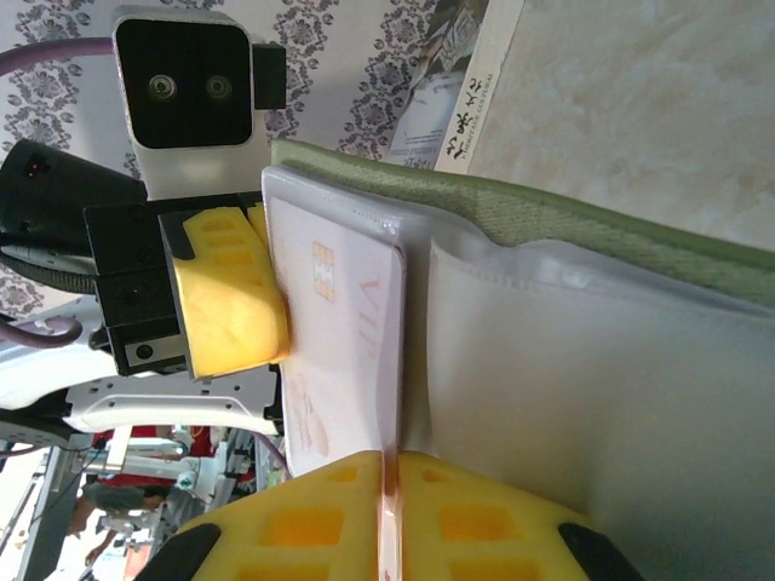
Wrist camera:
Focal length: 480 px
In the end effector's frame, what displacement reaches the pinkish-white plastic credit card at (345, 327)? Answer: Head 0 in left, 1 in up and 1 in forward.
